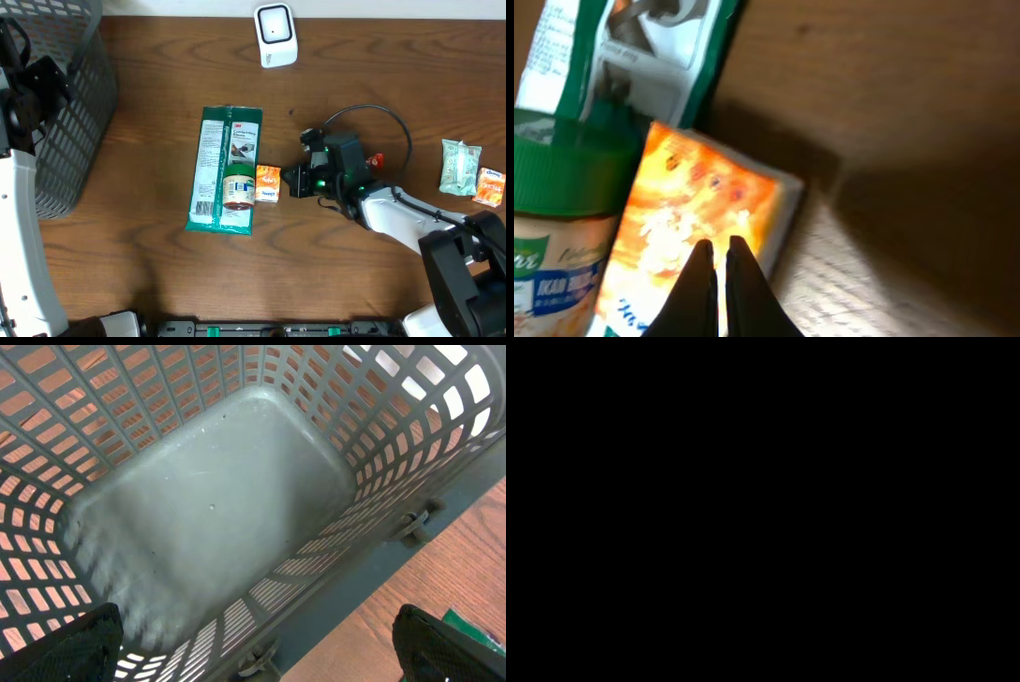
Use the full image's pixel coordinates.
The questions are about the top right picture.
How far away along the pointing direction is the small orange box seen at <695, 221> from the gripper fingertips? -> 24 millimetres more.
